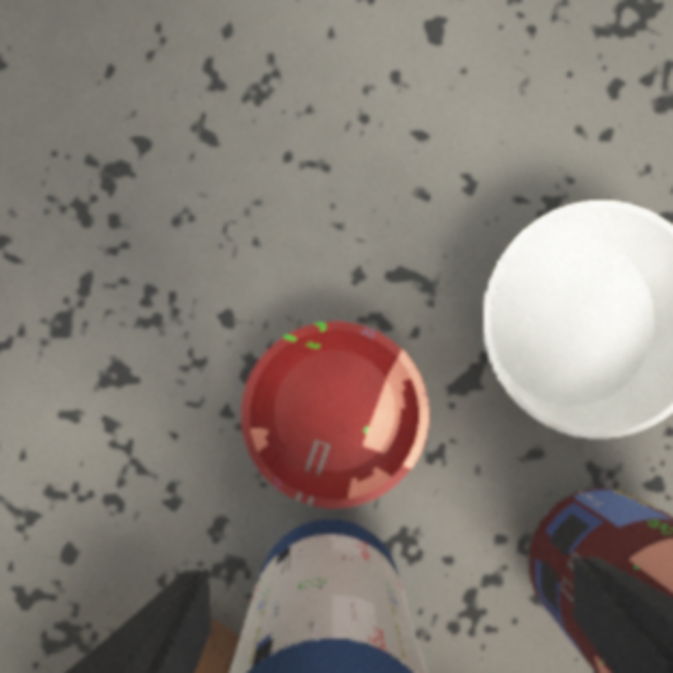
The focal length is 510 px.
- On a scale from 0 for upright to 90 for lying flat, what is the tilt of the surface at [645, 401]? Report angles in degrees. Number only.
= 17
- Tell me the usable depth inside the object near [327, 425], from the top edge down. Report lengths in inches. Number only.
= 0.4
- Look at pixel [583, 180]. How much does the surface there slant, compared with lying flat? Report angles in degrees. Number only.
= 0
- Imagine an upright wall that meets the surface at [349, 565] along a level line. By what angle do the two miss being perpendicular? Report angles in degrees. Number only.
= 90
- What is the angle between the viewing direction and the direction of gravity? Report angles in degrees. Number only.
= 1
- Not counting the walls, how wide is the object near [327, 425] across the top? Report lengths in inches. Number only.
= 2.2
